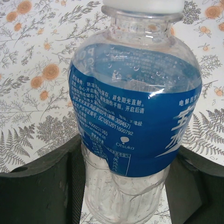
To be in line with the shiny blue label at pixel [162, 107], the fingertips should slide 1.5 cm to the right.
